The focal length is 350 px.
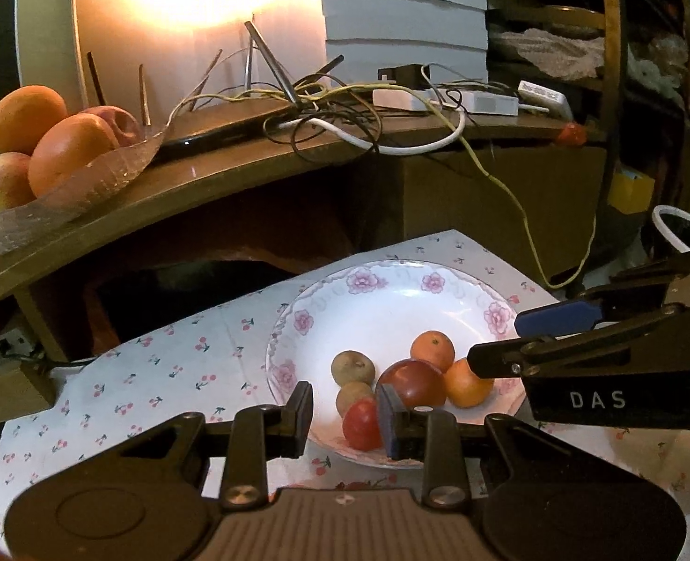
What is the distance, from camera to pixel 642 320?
8.7 centimetres

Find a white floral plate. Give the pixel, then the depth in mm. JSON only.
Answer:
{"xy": [388, 304], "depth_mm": 292}

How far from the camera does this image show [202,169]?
278 mm

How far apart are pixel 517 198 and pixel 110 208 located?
18.11 inches

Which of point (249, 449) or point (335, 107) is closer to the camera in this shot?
point (249, 449)

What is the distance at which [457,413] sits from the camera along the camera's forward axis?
207 mm

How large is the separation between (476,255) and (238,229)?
0.850 ft

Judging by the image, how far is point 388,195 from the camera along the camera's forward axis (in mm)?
392

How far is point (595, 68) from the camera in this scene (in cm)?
41.1

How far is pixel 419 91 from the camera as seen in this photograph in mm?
441

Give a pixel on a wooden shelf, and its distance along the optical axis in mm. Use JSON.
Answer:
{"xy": [248, 173], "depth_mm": 273}

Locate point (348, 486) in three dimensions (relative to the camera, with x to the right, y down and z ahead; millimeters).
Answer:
(2, 123, 183)

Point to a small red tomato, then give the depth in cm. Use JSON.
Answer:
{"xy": [360, 425], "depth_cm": 17.4}

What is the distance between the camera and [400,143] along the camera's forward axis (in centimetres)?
32.6

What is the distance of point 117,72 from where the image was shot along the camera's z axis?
0.437m

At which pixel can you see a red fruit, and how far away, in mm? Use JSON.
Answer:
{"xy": [571, 135], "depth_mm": 399}

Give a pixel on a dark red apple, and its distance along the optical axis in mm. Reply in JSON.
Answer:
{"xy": [419, 383], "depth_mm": 191}

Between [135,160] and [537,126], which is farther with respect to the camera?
[537,126]

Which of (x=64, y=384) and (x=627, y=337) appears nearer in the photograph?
(x=627, y=337)

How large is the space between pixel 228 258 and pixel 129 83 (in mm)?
442

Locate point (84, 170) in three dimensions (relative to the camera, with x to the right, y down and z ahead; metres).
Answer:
(-0.181, -0.082, 0.185)

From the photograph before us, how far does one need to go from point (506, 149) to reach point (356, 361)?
33.8cm
